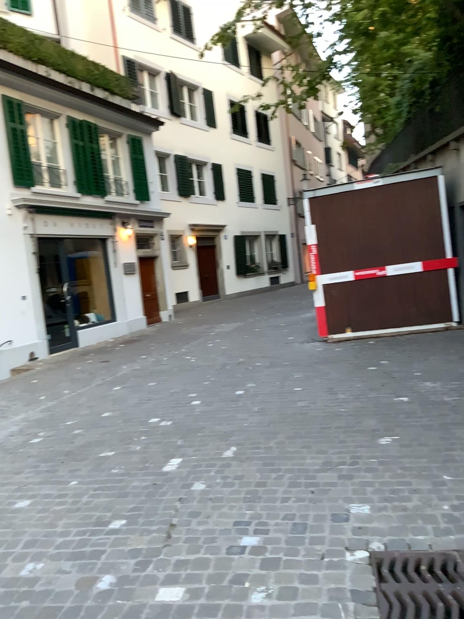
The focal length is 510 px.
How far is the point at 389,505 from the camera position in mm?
2779

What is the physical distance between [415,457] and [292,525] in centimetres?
110

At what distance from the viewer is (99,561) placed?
8.50 feet

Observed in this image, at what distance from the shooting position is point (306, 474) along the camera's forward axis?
10.8ft

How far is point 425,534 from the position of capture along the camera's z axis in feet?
8.19

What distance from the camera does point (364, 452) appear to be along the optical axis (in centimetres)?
353

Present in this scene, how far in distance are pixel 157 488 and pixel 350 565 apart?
4.81 feet

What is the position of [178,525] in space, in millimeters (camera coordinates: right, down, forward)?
(-287, 1222, 2834)

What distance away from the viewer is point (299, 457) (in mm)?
3600

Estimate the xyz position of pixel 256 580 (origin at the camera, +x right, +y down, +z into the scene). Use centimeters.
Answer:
(11, 123, 227)

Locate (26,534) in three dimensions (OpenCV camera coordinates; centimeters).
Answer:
(-117, 132, 294)

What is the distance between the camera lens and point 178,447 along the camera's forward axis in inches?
162

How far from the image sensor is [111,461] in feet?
13.0

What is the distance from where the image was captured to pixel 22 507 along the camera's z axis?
3.31 metres
